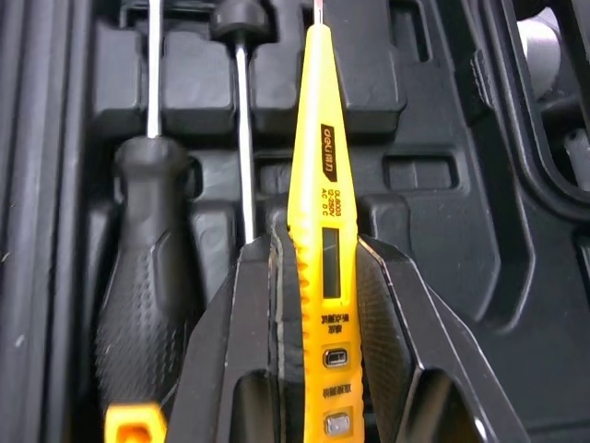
The yellow tester pen near 319,166 appears at a camera distance of 9.8cm.
Seen from the camera, point 193,50 lies at a depth of 11.9cm.
In this image, the depth of point 375,251 is roughly 8.5cm.
Relative to the camera, point 80,342 sits at a depth of 9.1cm.
